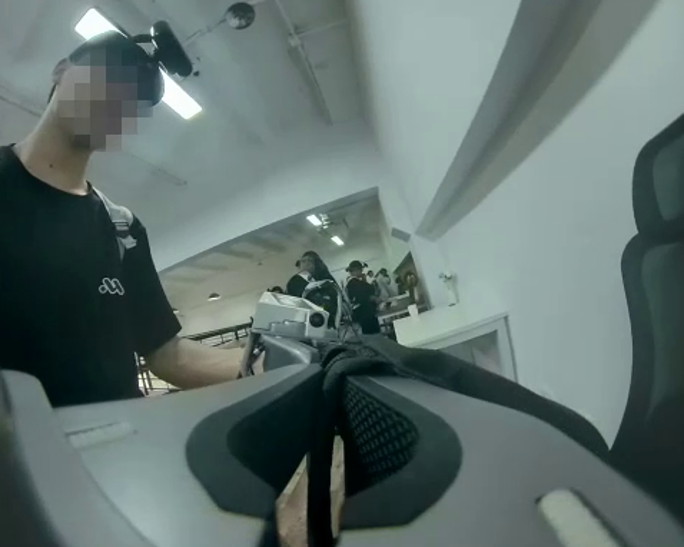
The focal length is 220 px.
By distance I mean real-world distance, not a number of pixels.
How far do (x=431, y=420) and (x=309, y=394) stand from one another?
56 millimetres

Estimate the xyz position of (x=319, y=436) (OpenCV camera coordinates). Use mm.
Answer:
(-11, 83, 96)

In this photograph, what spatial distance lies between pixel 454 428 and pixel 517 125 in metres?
0.87

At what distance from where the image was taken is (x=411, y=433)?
5.8 cm

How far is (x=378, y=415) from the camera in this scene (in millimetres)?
75

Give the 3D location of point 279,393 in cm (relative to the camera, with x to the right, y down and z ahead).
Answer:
(-2.4, 4.6, 7.5)

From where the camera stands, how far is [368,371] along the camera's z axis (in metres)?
0.10

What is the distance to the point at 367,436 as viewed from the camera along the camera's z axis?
3.12 inches

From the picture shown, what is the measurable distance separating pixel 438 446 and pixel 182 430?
0.07 metres

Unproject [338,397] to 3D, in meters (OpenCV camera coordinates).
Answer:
(-0.001, 0.060, 0.098)

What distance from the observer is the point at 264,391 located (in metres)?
0.07

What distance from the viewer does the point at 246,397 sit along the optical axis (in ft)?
0.22

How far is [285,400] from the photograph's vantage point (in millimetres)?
77

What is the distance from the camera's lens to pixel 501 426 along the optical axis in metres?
0.05

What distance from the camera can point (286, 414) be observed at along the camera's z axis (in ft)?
0.25
